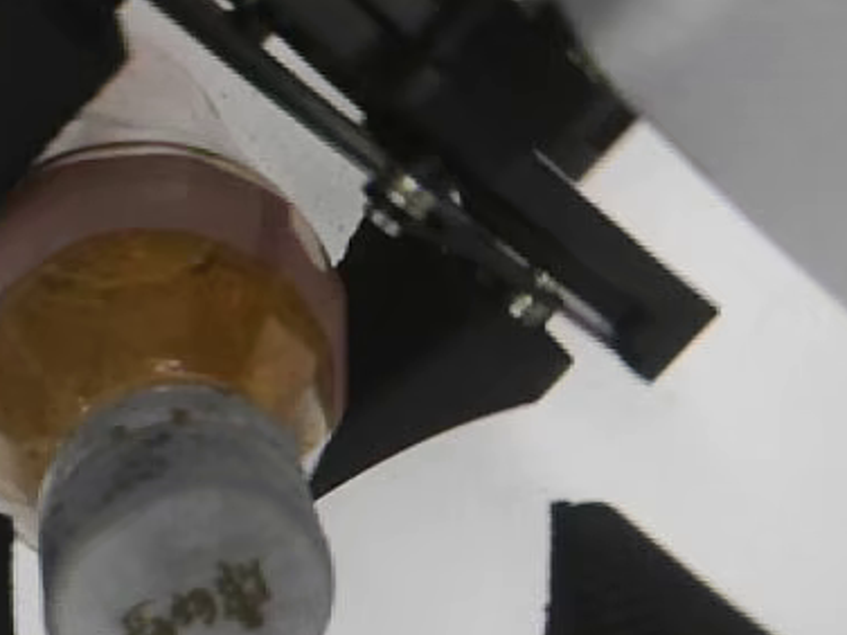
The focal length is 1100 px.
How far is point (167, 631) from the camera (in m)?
0.109
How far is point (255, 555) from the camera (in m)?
0.110
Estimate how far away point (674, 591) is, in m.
0.098
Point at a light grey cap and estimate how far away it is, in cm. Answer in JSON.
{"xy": [183, 541], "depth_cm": 10.7}
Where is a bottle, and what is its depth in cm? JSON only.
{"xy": [131, 341], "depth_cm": 13.7}
